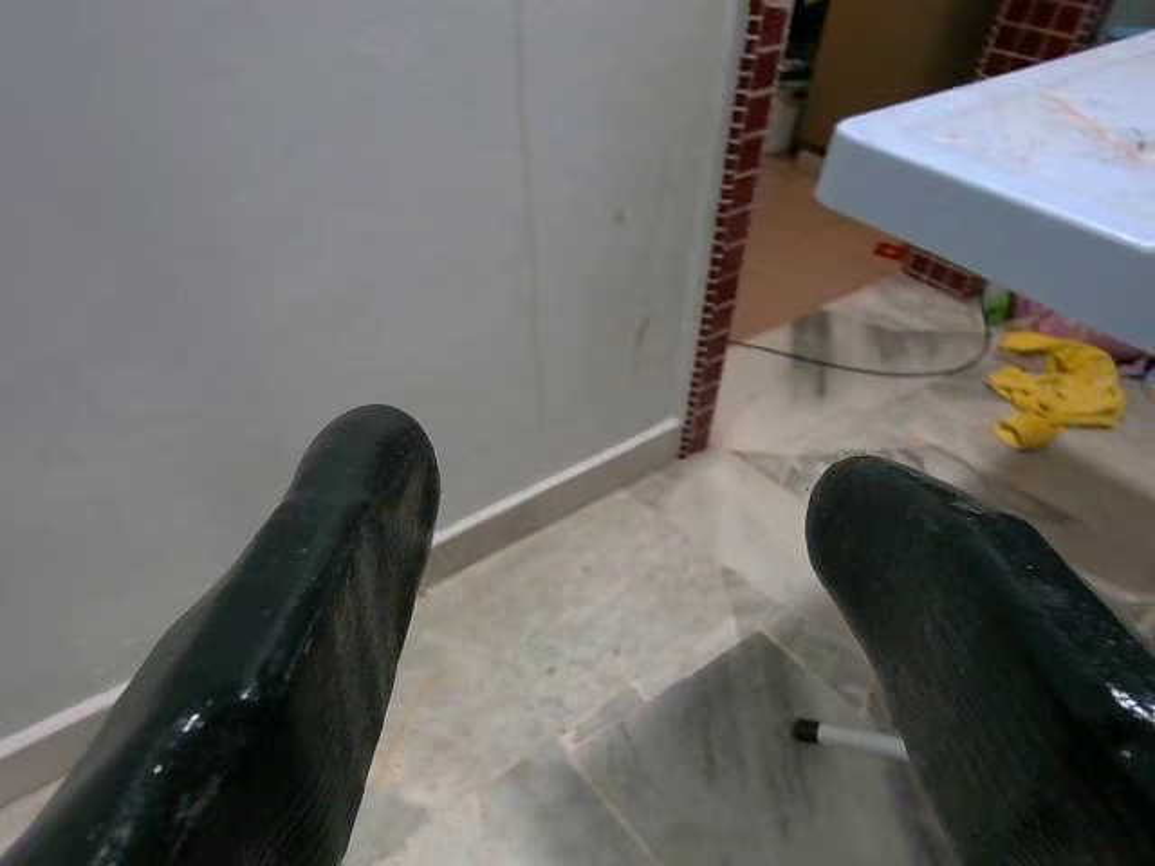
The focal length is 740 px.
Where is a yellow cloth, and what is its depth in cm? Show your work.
Position in the image: (1058, 388)
Edges: (999, 395), (1115, 369)
Span in the image = √((1115 - 999)² + (395 - 369)²) = 119 px
Physical span ≈ 23.6 cm
Distance = focal length × physical span / span in the image = 740 × 23.6 / 119 = 146.8 cm
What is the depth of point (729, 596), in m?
1.082
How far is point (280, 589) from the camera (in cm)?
6.3
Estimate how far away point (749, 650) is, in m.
1.017
